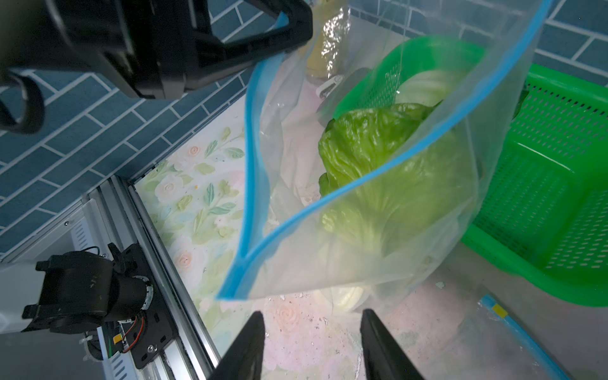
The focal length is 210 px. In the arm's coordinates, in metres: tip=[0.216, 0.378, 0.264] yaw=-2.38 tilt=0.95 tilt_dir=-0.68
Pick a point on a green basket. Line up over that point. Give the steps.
Green basket: at (539, 228)
Where the gripper would land: (337, 316)
Offset right in the image ≈ 0.298 m
Offset up in the image ≈ 0.108 m
Image right, in the arm's axes = (cos(yaw), sin(yaw)) = (cos(-2.38), sin(-2.38)) = (-0.724, -0.690)
Image up, in the arm's axes = (-sin(yaw), cos(yaw)) = (0.690, -0.724)
Move = offset right · image right + offset up · image up = 0.298 · (-0.724, -0.690) + 0.108 · (0.690, -0.724) = (-0.141, -0.284) m
New position = tip + move = (0.216, 0.378) + (-0.141, -0.284) = (0.075, 0.094) m
Length of the move = √((-0.141)² + (-0.284)²) = 0.317 m
Lined up before the move (within 0.02 m)? 0.317 ≥ 0.02, so no
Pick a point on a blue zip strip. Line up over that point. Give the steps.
Blue zip strip: at (514, 325)
Where the gripper would land: (337, 316)
Offset right in the image ≈ 0.222 m
Offset up in the image ≈ -0.007 m
Image right, in the arm's axes = (cos(yaw), sin(yaw)) = (cos(-2.38), sin(-2.38)) = (-0.724, -0.690)
Image up, in the arm's axes = (-sin(yaw), cos(yaw)) = (0.690, -0.724)
Move = offset right · image right + offset up · image up = 0.222 · (-0.724, -0.690) + (-0.007) · (0.690, -0.724) = (-0.166, -0.148) m
New position = tip + move = (0.216, 0.378) + (-0.166, -0.148) = (0.050, 0.230) m
Length of the move = √((-0.166)² + (-0.148)²) = 0.222 m
Lined up before the move (within 0.02 m)? 0.222 ≥ 0.02, so no
